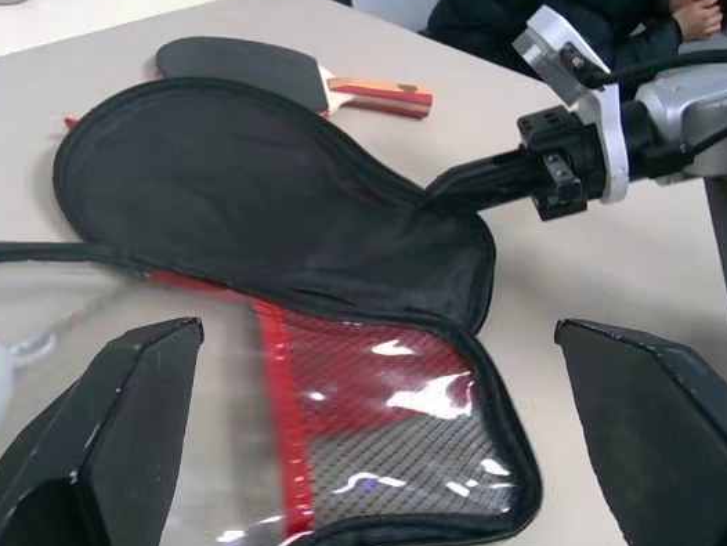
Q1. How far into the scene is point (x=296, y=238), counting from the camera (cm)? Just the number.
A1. 31.8

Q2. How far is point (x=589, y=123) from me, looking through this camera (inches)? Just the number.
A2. 12.3

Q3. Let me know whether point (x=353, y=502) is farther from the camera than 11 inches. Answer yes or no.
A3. No.

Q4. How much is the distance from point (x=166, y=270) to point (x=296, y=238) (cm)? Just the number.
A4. 8.0

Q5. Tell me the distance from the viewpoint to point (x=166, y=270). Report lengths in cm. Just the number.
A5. 26.6

